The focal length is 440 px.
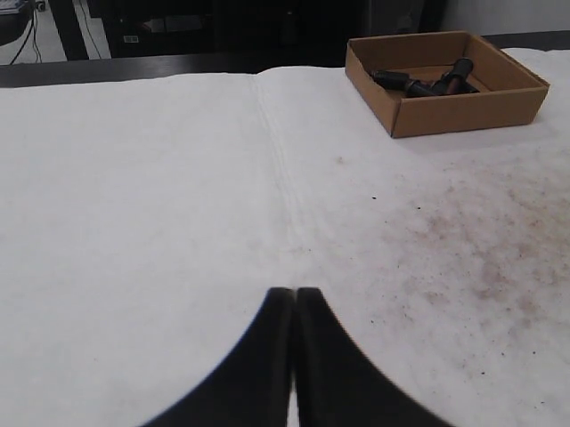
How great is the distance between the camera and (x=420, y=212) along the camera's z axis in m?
0.338

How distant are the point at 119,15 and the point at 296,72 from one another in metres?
1.288

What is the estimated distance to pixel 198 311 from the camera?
0.859 ft

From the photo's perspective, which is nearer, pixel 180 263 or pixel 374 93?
pixel 180 263

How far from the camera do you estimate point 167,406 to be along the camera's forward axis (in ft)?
0.719

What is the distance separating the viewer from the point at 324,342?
0.086m

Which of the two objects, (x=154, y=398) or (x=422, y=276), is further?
(x=422, y=276)

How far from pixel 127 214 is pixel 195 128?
0.424ft

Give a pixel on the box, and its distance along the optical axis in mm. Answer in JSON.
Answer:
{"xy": [462, 110], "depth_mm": 414}

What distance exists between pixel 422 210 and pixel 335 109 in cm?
16.7

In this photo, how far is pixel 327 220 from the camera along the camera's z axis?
0.327m

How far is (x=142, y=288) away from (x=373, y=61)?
1.256 ft

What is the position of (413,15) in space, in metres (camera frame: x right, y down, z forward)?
(0.451, -0.632, 1.562)

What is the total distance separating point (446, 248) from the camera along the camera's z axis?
30.8 cm

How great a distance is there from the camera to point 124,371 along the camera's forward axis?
9.15 inches

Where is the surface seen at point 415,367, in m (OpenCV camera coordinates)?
(0.070, 0.093, 0.239)

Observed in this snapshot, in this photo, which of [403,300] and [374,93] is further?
[374,93]

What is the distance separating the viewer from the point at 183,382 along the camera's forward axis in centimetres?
22.9
